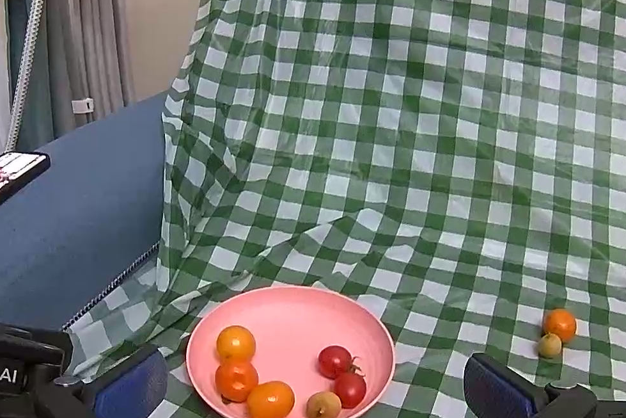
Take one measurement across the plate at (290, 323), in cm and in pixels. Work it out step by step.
Real size ~ 19.7 cm
Opposite edges: (186, 361), (394, 361)
Apparent size = 394 - 186 = 208 px
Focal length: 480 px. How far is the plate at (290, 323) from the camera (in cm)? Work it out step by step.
Depth = focal length * real size / apparent size = 480 * 19.7 / 208 = 45.5 cm
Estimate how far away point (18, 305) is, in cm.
37.2
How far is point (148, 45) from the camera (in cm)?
108.3
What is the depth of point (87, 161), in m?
0.506
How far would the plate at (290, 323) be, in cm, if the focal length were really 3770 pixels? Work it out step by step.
Depth = focal length * real size / apparent size = 3770 * 19.7 / 208 = 357.1 cm
